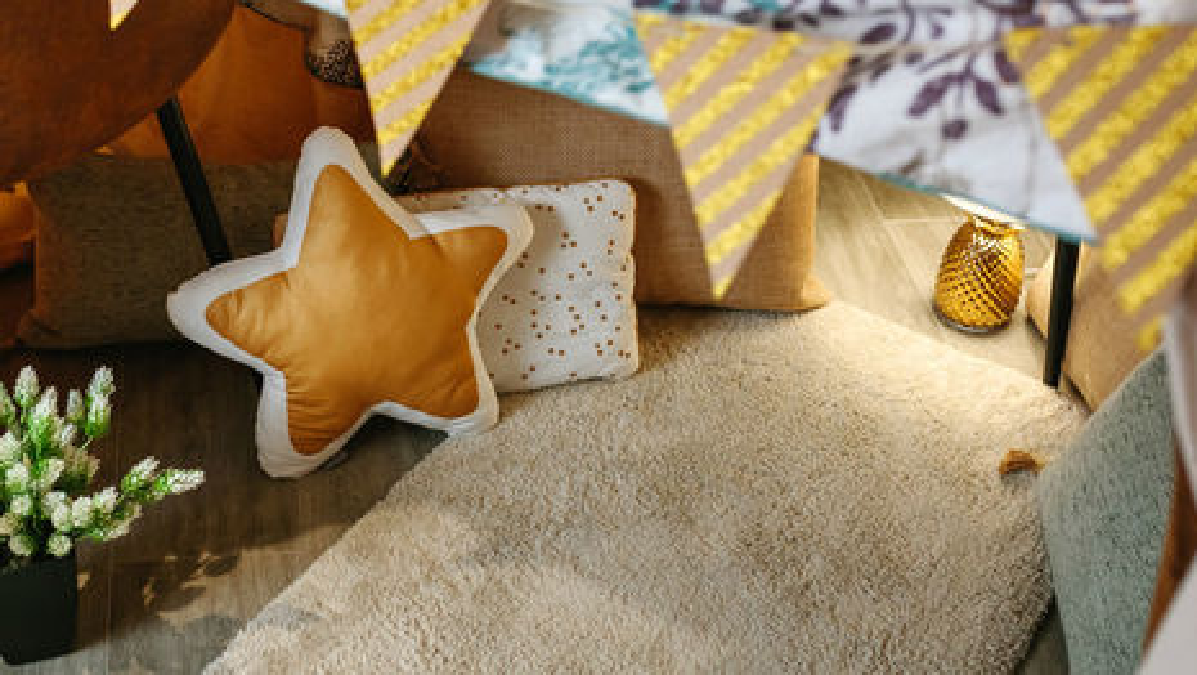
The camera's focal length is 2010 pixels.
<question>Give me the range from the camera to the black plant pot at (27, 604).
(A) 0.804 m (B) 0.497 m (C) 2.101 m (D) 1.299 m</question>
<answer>C</answer>
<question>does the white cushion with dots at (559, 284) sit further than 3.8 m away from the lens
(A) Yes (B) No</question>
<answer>B</answer>
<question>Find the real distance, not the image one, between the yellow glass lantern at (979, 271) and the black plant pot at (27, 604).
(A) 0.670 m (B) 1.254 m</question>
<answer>B</answer>
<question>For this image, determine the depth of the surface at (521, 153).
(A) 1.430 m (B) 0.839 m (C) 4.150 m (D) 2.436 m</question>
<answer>D</answer>
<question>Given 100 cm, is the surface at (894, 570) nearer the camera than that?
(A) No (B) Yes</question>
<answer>A</answer>
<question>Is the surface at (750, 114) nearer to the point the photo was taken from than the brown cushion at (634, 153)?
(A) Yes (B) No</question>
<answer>A</answer>
